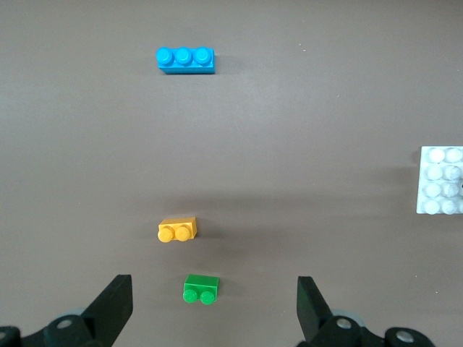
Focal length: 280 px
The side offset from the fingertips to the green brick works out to 5.4 centimeters to the left.
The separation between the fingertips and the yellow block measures 34.3 centimeters.
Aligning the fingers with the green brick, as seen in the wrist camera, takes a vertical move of 17.6 centimeters down.
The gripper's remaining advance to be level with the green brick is 34.6 centimeters.
